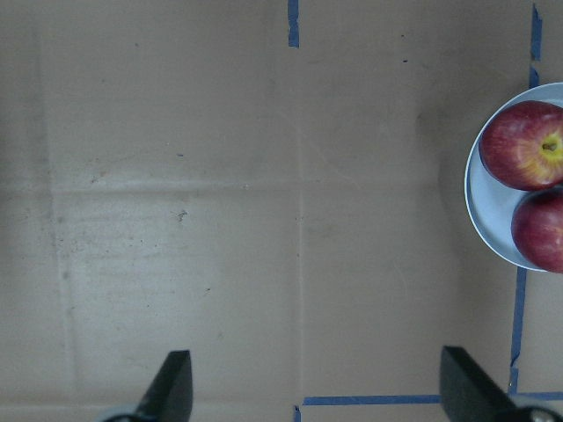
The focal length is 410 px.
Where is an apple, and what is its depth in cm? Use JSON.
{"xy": [521, 144], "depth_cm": 33.8}
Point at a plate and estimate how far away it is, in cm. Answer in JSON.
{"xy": [491, 201], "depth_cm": 40.5}
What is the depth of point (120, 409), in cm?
44.2
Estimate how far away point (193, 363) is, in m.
0.435
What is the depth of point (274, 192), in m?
0.411
